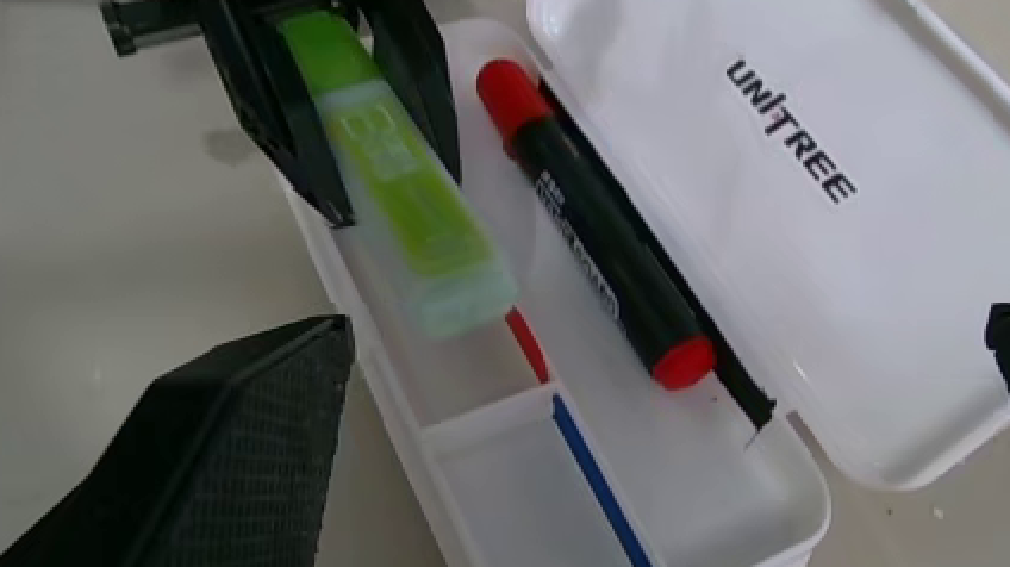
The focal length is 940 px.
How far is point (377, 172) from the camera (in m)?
0.227
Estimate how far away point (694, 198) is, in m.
0.273
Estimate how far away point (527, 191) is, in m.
0.292
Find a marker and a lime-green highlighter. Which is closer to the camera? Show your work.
Marker: pixel (625, 275), depth ≈ 25.9 cm
Lime-green highlighter: pixel (418, 229), depth ≈ 21.7 cm
Comparison: 21.7 < 25.9
Closer: lime-green highlighter
